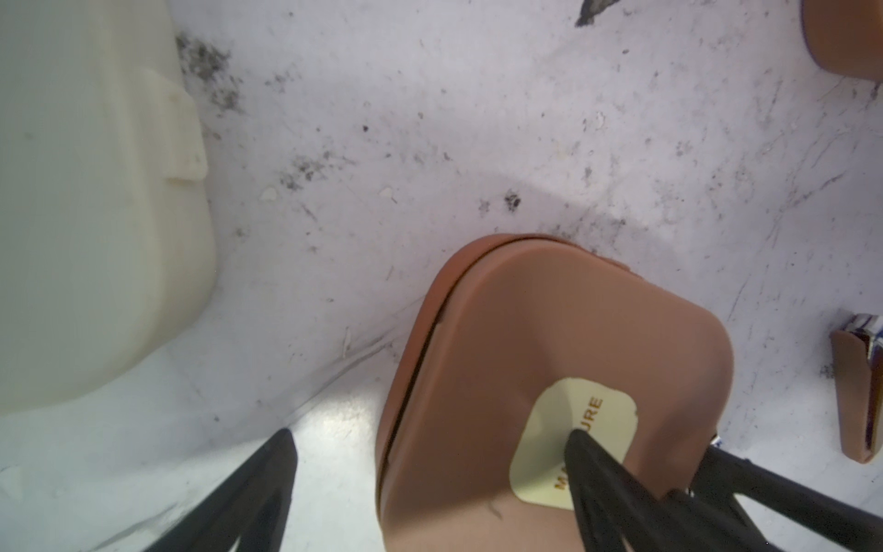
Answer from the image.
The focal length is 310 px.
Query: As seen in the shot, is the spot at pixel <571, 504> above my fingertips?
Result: No.
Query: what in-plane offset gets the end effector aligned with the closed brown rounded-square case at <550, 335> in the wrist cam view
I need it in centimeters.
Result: 3.3 centimeters right / 3.3 centimeters up.
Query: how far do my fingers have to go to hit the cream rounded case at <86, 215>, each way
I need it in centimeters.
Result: 6.9 centimeters left / 7.0 centimeters up / 0.3 centimeters back.
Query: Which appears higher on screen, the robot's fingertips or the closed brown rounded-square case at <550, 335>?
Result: The closed brown rounded-square case at <550, 335>.
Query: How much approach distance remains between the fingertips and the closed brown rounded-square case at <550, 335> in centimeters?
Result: 0.9 centimeters.
